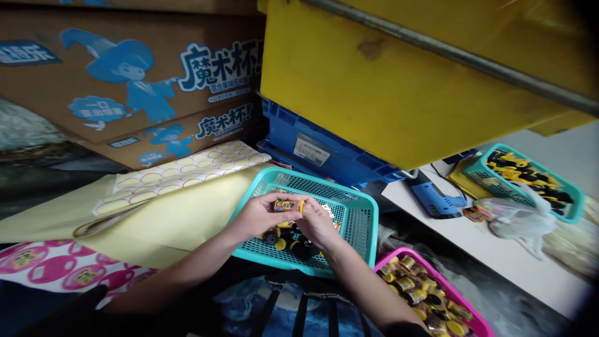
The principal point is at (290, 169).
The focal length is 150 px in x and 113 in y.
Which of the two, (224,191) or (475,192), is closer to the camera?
(224,191)

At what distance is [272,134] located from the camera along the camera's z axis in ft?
1.523

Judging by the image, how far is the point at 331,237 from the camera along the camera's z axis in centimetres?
24.4

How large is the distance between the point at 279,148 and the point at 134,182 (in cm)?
41.5

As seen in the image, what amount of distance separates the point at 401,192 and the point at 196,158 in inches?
28.58

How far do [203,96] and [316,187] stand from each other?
0.406 meters

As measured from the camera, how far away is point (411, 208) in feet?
1.676

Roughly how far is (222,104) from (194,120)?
0.090 m

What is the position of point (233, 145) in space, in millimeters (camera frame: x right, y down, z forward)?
(-210, -118, 541)

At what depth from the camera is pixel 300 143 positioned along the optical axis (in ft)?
1.370

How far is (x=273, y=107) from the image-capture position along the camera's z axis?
33.0 cm

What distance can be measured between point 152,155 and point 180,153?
67 millimetres

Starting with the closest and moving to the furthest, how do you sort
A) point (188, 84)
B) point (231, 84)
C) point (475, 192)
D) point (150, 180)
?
point (188, 84), point (231, 84), point (150, 180), point (475, 192)

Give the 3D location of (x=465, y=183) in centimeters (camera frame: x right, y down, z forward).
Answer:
(75.3, 7.6, 63.1)

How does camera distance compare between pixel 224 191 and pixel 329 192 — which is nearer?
pixel 224 191

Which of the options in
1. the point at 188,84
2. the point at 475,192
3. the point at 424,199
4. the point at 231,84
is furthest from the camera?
the point at 475,192

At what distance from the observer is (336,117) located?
24.7cm

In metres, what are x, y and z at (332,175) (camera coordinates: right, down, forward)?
(0.139, 0.025, 0.485)

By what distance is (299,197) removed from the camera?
246mm

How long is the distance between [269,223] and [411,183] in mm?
577

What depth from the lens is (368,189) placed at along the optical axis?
760mm

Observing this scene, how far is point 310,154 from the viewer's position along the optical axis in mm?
440

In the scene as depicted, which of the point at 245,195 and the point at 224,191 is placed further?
the point at 224,191
